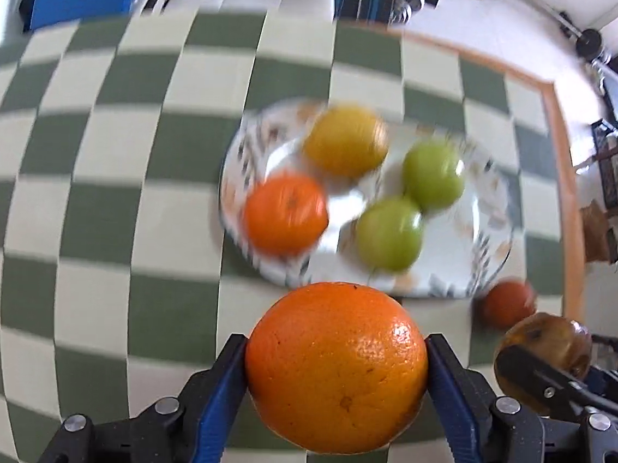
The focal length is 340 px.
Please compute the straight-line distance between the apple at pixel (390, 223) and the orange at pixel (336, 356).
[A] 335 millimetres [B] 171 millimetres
B

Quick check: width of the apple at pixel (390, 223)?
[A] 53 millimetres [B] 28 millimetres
A

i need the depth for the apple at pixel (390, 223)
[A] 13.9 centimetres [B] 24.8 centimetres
B

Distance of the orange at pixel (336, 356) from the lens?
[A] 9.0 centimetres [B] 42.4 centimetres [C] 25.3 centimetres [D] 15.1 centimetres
A

